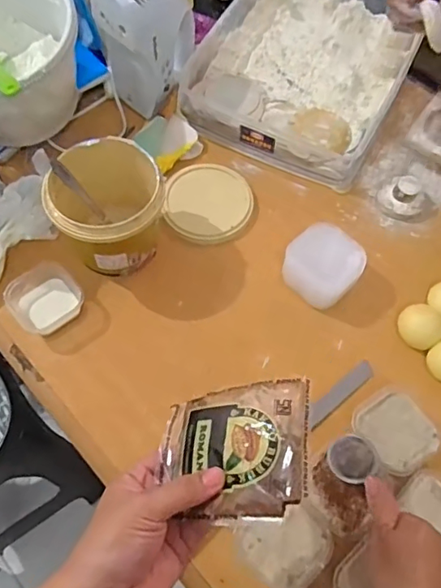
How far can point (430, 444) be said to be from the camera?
54.1 centimetres

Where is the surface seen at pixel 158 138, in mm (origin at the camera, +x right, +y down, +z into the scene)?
(-90, -226, 754)

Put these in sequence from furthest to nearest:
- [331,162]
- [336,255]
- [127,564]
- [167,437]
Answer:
[331,162]
[336,255]
[167,437]
[127,564]

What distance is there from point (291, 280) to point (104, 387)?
0.837 feet

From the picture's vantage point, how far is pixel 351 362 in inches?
24.39

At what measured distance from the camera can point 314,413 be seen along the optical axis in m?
0.589

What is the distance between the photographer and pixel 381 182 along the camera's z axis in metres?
0.740

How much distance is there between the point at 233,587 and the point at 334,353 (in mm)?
269

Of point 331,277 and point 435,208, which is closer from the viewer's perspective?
point 331,277

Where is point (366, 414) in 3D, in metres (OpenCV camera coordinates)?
(0.154, 0.127, 0.561)

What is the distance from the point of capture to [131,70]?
2.413 feet

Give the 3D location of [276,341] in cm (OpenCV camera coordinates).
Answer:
(6.7, 5.6, 63.1)

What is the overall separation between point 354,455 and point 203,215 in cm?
35.5

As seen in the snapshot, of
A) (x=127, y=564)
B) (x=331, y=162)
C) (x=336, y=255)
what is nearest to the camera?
(x=127, y=564)

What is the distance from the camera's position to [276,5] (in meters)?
0.892

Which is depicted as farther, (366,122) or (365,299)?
(366,122)

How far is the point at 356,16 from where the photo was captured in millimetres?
867

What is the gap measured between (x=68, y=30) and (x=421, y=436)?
1.987ft

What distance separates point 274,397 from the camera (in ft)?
1.184

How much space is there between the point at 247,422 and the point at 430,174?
1.787 feet

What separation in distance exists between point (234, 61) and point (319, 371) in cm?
52.0

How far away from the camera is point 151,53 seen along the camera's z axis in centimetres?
67.9

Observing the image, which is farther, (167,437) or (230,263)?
(230,263)
